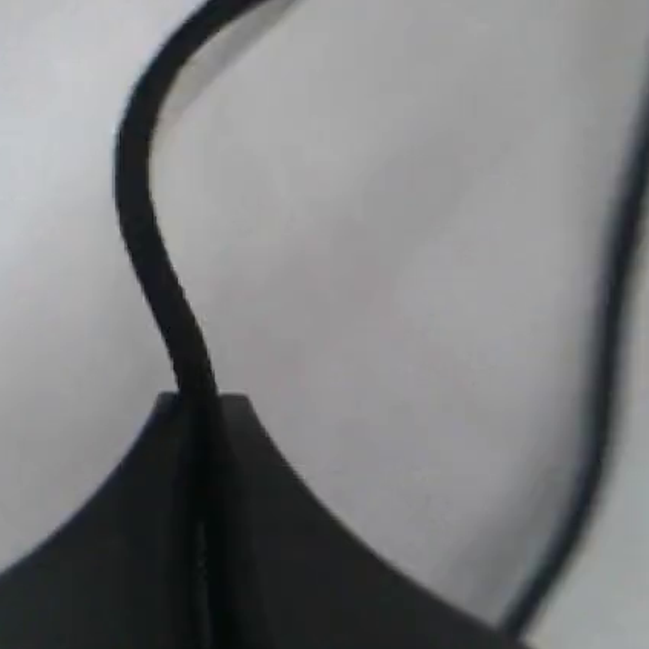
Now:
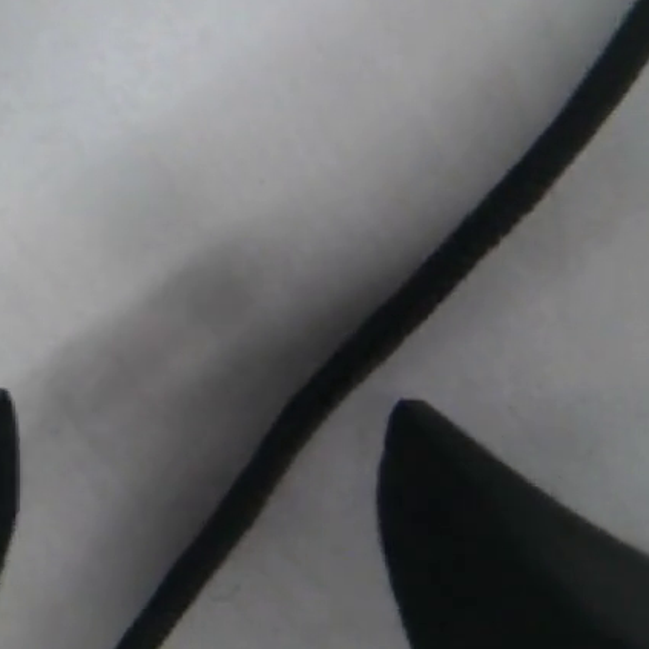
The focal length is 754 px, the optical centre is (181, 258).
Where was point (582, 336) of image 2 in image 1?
[353, 343]
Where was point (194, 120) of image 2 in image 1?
[60, 244]
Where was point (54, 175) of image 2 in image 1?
out of view
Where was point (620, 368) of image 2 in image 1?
[383, 360]
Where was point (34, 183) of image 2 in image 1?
out of view
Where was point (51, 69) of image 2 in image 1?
out of view
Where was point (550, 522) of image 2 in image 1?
on the gripper
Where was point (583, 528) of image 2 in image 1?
on the gripper
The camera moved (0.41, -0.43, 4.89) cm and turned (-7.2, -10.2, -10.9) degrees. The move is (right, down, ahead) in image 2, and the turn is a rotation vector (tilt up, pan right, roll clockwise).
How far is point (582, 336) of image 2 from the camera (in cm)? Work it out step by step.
Match in image 1: (353, 343)
Lens distortion: small
Corrected for the turn = (353, 343) rotated by (7.2, 10.2, 10.9) degrees = (487, 296)
Parallax in x = 487 - 582 = -95 px
Pixels from centre = 487 - 181 = 306 px
Depth = (focal length * move right - pixels from centre * move ahead) / parallax = (754 * 0.41 - 306 * 4.89) / (-95) = (309.14 - 1496.34) / (-95) = -1187.2 / (-95) = 12.5 cm
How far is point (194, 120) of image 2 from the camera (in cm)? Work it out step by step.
Match in image 1: (60, 244)
Lens distortion: small
Corrected for the turn = (60, 244) rotated by (7.2, 10.2, 10.9) degrees = (208, 140)
Parallax in y = 140 - 120 = 20 px
Pixels from centre = 140 - 258 = -118 px
Depth = (focal length * move down - pixels from centre * move ahead) / parallax = (754 * (-0.43) - (-118) * 4.89) / 20 = (-324.22 - (-577.02)) / 20 = 252.8 / 20 = 12.6 cm
